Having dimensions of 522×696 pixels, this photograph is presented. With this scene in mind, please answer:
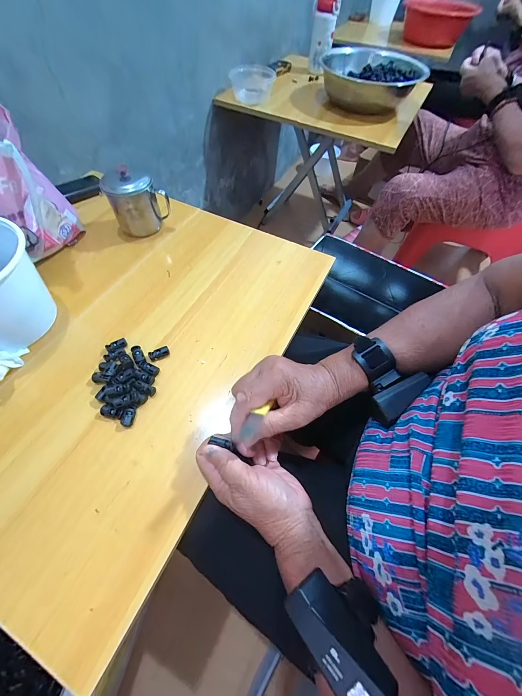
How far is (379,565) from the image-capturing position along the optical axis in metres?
0.219

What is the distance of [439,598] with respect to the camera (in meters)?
0.167

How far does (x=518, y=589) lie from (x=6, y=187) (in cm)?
58.6

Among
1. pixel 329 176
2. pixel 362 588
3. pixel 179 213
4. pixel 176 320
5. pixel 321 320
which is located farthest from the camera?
pixel 329 176

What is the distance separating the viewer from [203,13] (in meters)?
0.638

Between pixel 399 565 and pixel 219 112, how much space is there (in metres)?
1.148

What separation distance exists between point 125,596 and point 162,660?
54.2cm

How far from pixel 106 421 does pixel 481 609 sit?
36.1cm

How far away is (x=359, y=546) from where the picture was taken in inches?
9.54

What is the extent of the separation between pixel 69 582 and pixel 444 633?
30.5 cm

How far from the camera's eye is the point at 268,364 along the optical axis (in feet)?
0.926

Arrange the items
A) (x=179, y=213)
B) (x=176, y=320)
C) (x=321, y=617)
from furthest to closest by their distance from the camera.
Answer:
(x=179, y=213), (x=176, y=320), (x=321, y=617)

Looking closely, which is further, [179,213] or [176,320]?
[179,213]

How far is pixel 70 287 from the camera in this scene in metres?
0.444

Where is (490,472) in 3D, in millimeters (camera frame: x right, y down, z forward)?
(136, 73, 162)

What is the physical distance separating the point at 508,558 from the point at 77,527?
349mm

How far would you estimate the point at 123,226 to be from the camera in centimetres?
47.7

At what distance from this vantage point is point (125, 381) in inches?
13.54

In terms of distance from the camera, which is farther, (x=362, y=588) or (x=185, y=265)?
(x=185, y=265)

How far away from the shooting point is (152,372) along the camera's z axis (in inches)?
14.43

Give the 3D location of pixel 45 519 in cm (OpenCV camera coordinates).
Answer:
(-21.8, 17.4, 27.7)

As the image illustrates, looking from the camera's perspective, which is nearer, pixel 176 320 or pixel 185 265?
pixel 176 320

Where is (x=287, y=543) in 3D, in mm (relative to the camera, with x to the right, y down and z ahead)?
(23, 169, 237)
